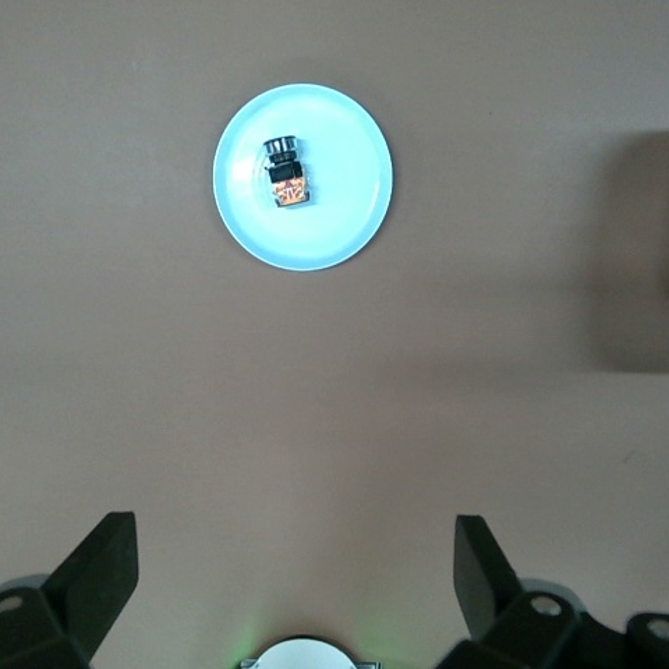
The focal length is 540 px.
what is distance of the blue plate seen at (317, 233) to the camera 58.1 cm
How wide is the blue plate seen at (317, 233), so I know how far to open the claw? 18.5 cm
